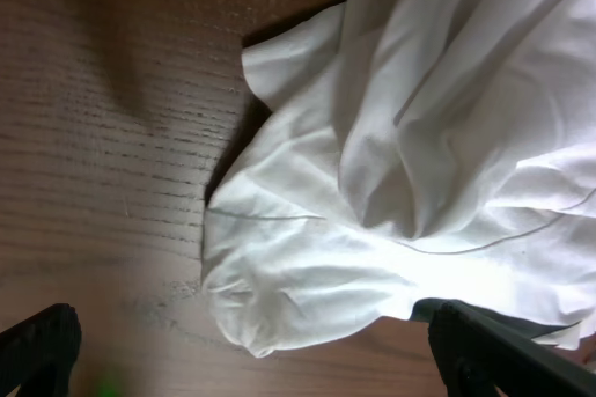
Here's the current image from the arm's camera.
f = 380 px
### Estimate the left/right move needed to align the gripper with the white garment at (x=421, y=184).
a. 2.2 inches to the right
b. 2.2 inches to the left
a

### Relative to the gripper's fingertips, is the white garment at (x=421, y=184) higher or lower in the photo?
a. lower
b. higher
b

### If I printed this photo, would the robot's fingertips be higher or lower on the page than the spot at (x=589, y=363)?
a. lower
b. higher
b

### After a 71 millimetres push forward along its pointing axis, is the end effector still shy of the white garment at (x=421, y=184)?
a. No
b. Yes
a

